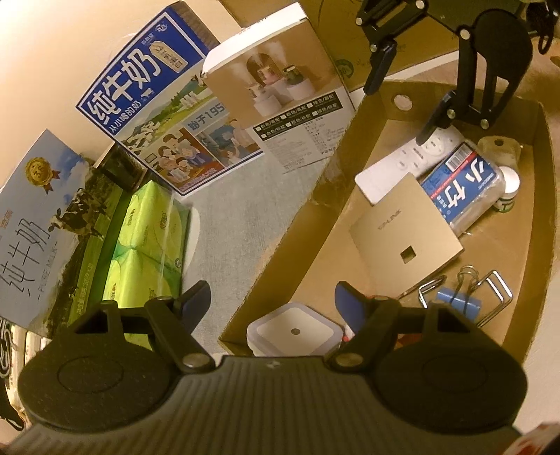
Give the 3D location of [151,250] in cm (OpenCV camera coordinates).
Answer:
(-16.8, 4.0, 33.2)

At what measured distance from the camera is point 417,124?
0.915 ft

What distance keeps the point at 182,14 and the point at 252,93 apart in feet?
0.527

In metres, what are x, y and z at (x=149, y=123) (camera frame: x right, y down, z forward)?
(-0.192, -0.153, 0.352)

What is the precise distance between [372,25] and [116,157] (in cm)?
43.9

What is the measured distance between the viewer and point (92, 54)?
0.682 metres

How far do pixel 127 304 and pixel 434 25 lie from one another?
0.606 m

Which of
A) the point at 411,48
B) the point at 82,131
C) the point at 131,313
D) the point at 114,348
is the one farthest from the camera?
the point at 82,131

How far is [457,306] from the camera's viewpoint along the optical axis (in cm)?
15.5

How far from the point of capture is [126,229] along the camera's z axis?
0.346 metres

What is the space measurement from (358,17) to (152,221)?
358mm

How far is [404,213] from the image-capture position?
0.205m

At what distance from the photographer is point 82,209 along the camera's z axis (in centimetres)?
30.4

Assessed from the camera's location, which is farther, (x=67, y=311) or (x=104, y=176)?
(x=104, y=176)

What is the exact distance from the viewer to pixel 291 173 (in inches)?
14.12

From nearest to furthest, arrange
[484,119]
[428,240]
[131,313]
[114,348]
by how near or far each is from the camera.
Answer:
[114,348], [131,313], [484,119], [428,240]

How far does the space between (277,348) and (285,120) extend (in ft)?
0.790

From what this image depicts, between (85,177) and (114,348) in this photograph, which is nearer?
(114,348)

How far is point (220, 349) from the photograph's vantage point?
0.269 m

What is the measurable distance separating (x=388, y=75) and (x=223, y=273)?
0.409 meters

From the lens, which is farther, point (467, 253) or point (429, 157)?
point (429, 157)

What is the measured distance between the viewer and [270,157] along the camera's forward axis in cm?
34.2

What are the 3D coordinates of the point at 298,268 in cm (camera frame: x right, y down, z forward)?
(2.4, 4.5, 25.0)
